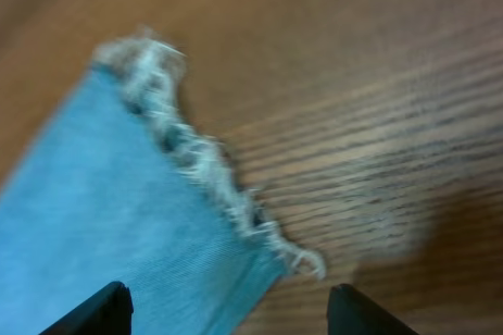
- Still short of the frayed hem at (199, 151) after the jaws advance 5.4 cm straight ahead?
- Yes
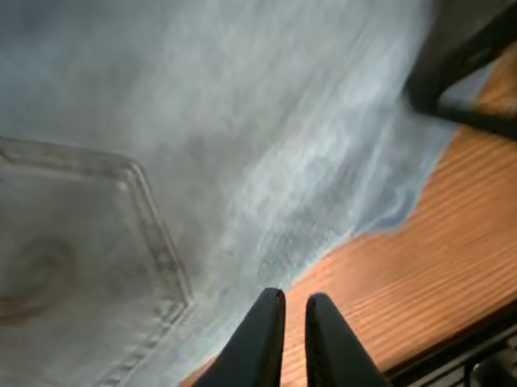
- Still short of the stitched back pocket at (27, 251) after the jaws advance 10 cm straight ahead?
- No
